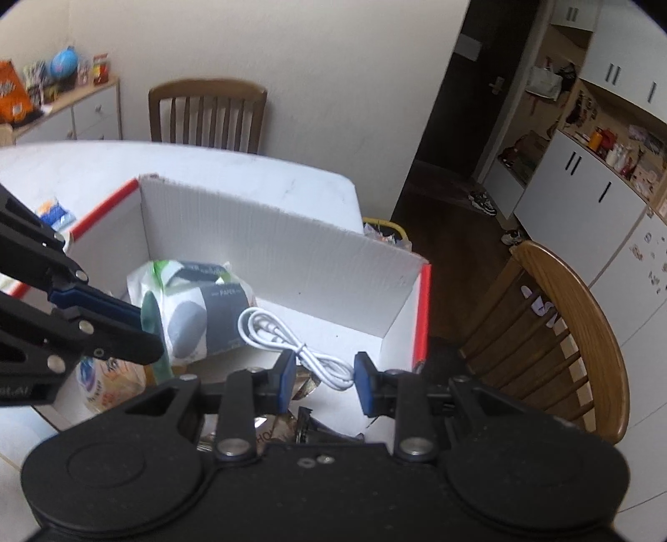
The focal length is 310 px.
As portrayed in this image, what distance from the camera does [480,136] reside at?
242.5cm

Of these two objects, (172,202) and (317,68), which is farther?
(317,68)

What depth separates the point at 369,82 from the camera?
938 mm

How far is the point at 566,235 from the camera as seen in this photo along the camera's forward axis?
4.920ft

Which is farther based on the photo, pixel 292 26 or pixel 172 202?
pixel 292 26

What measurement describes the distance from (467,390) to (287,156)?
123.4 centimetres

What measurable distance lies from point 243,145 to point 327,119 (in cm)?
33.8

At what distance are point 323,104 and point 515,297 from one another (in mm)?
1537

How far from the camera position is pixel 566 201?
1501 mm

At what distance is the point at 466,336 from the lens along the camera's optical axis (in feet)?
2.403

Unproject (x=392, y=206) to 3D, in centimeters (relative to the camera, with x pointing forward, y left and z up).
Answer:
(132.7, -29.5, 34.4)

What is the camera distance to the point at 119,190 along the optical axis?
226 mm

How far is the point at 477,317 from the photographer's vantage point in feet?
2.265

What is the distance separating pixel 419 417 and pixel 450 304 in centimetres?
158.6

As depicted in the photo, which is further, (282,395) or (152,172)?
(152,172)

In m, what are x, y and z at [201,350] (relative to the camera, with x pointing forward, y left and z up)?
(0.195, 0.085, -0.045)

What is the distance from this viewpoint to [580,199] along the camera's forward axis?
4.504 ft
